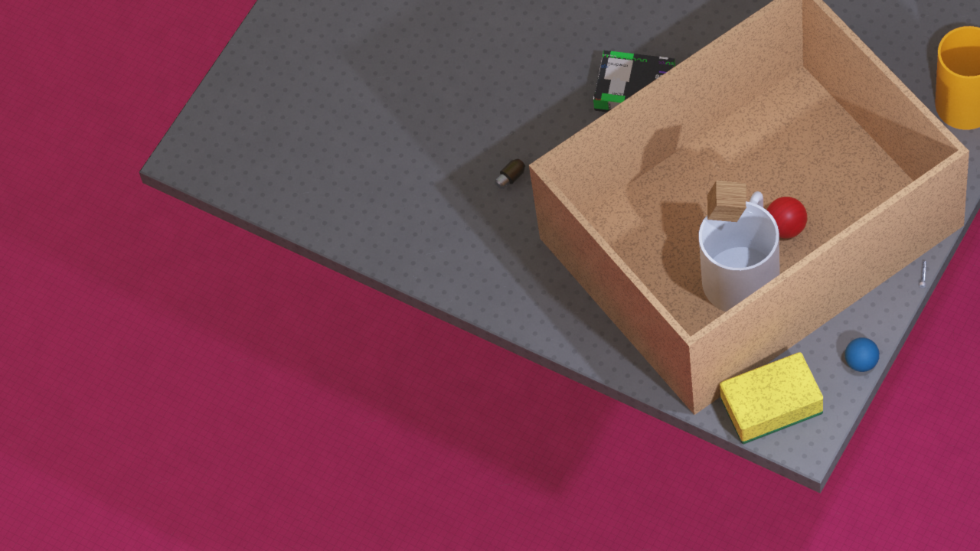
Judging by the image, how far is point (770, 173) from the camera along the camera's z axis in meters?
4.013

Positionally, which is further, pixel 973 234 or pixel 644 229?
pixel 973 234

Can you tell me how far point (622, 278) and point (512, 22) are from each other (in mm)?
493

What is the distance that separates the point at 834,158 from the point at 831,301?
22.0 centimetres

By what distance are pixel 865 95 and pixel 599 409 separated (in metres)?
1.065

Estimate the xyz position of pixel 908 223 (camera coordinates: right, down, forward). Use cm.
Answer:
(47.9, -5.9, 385.3)

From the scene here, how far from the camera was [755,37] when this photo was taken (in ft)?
12.968

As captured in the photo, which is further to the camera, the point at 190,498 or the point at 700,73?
the point at 190,498

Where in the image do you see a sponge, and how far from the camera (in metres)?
(771,398), 3.825 metres

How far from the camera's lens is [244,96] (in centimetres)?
413.5

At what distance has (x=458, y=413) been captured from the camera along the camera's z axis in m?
4.921

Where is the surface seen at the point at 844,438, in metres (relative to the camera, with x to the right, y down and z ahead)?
(0.405, 0.186, 3.839)

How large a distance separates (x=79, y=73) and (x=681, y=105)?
157.4 cm

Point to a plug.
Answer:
(510, 173)

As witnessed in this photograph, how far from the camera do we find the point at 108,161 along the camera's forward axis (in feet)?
17.011

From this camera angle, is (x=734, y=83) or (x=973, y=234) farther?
(x=973, y=234)

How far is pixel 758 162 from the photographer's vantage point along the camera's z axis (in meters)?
4.021

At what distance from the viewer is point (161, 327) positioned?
198.20 inches

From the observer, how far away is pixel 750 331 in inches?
149.49
